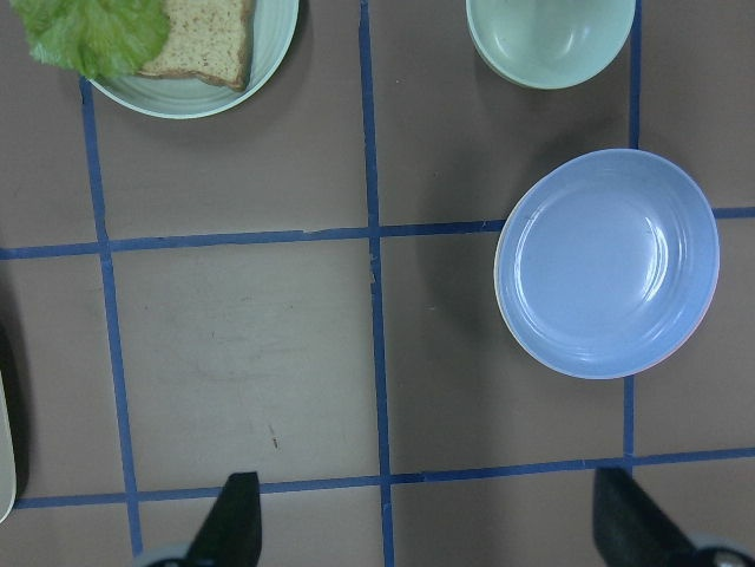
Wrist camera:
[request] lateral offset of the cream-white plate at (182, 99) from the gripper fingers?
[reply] Left by 0.186m
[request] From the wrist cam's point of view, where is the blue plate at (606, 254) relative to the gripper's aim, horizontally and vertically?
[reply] Right by 0.196m and up by 0.046m
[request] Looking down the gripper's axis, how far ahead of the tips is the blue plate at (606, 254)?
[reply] Around 0.360m
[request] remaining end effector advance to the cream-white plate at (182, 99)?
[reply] Around 0.332m
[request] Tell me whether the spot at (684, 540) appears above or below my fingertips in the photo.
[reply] Below
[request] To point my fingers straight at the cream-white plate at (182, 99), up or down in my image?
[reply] Up
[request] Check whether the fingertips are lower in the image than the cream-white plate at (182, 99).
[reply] Yes
